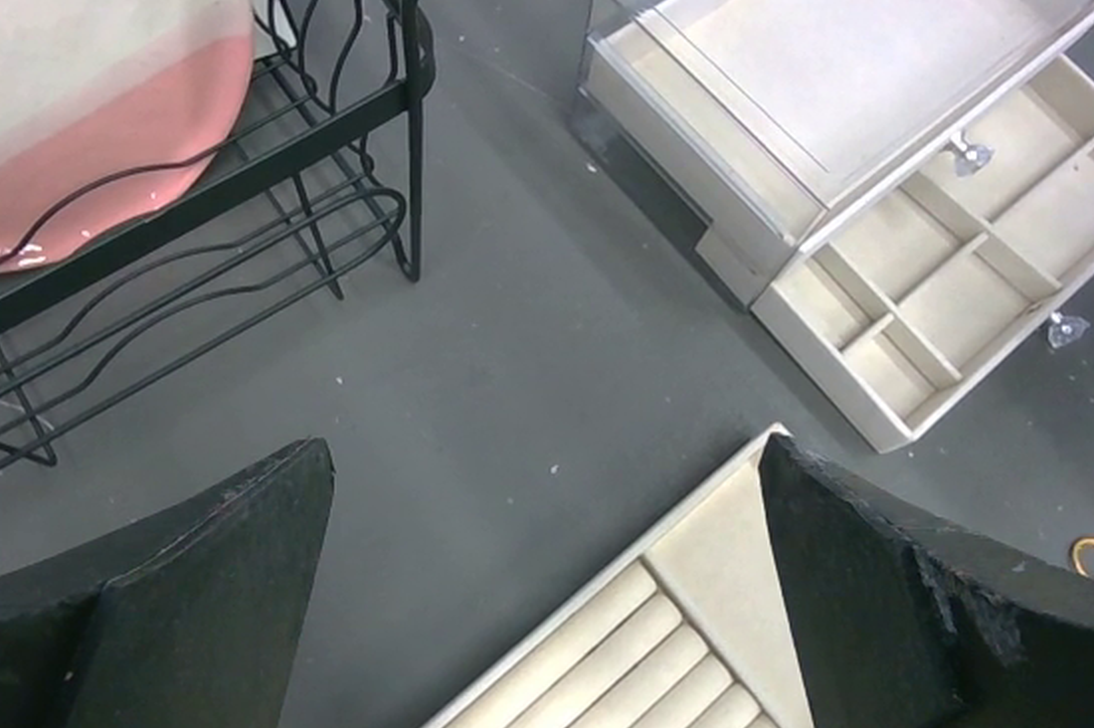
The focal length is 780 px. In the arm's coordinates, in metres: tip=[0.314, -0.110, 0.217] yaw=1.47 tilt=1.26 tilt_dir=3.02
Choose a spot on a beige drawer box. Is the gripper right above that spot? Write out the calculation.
Beige drawer box: at (935, 283)
Going straight down, the gripper lands at: (525, 582)
Offset right in the image ≈ 0.208 m
Offset up in the image ≈ 0.147 m
Image right, in the arm's axes = (cos(yaw), sin(yaw)) = (cos(1.47), sin(1.47)) = (0.101, 0.995)
Image up, in the arm's axes = (-sin(yaw), cos(yaw)) = (-0.995, 0.101)
Move = offset right · image right + offset up · image up = 0.208 · (0.101, 0.995) + 0.147 · (-0.995, 0.101) = (-0.125, 0.222) m
Goal = tip + move = (0.314, -0.110) + (-0.125, 0.222) = (0.189, 0.112) m
Length of the move = √((-0.125)² + 0.222²) = 0.255 m
Lined up (within 0.02 m)? 0.255 ≥ 0.02, so no
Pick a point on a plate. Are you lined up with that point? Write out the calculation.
Plate: at (74, 28)
Going straight down, the gripper lands at: (525, 582)
Offset right in the image ≈ -0.182 m
Offset up in the image ≈ 0.198 m
Image right, in the arm's axes = (cos(yaw), sin(yaw)) = (cos(1.47), sin(1.47)) = (0.101, 0.995)
Image up, in the arm's axes = (-sin(yaw), cos(yaw)) = (-0.995, 0.101)
Move = offset right · image right + offset up · image up = -0.182 · (0.101, 0.995) + 0.198 · (-0.995, 0.101) = (-0.215, -0.161) m
Goal = tip + move = (0.314, -0.110) + (-0.215, -0.161) = (0.099, -0.271) m
Length of the move = √((-0.215)² + (-0.161)²) = 0.269 m
Lined up (within 0.02 m)? 0.269 ≥ 0.02, so no
